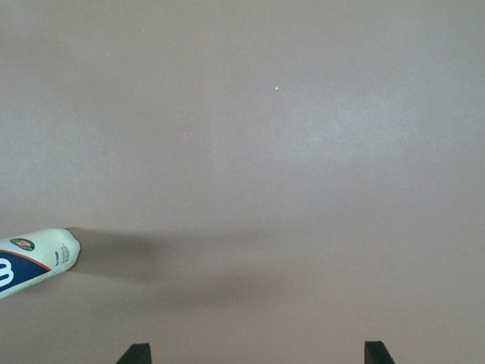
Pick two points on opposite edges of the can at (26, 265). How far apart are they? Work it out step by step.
Actual size ≈ 6.7 cm
Edges: (14, 238), (34, 283)
Size in the image = sqrt((34 - 14)^2 + (283 - 238)^2) = 49 px
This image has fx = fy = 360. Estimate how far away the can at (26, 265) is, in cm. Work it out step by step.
Depth = focal length * actual size / size in the image = 360 * 6.7 / 49 = 49.2 cm
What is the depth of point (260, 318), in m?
0.613
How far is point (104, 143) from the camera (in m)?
0.582
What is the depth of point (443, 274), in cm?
60.4
